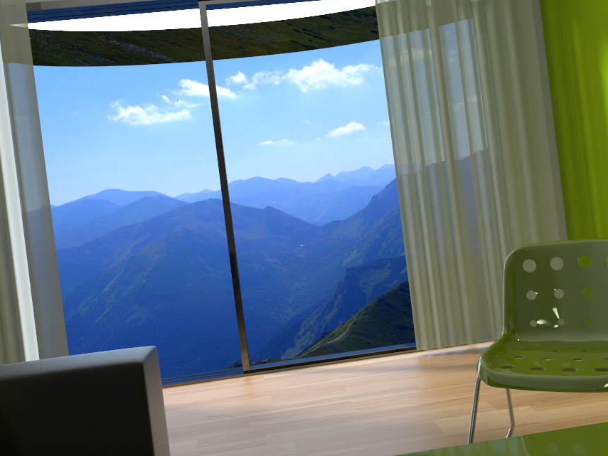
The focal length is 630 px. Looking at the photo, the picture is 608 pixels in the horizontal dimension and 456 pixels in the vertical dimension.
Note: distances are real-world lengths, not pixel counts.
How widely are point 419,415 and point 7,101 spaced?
298cm

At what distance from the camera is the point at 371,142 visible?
10.1 metres

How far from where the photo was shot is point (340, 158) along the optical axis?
10.2 m

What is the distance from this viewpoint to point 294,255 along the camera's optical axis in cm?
1027

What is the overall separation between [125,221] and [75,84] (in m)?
2.20

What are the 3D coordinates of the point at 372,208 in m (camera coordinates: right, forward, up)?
(1.12, 10.17, 0.32)

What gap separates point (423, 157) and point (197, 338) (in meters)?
6.91

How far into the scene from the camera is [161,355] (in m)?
9.94

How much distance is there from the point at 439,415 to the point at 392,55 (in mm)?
2244

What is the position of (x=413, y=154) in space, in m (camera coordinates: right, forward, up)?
(0.70, 4.02, 0.47)

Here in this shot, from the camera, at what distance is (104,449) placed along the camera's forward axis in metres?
1.69

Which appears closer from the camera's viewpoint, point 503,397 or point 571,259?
point 571,259

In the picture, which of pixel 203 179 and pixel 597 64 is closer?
pixel 597 64

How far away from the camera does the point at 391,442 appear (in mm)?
2562

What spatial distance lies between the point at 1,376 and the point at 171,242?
332 inches

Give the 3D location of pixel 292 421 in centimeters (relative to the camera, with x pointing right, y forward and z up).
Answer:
(-5, 300, -92)

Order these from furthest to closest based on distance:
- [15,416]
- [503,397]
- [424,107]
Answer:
1. [424,107]
2. [503,397]
3. [15,416]

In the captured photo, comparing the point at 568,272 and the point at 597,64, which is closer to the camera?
the point at 568,272

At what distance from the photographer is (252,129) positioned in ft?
33.5

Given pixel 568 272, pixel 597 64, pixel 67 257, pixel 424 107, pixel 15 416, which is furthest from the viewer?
pixel 67 257

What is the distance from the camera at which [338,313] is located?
10.3m

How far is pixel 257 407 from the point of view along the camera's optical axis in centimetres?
331

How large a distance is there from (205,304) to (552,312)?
328 inches
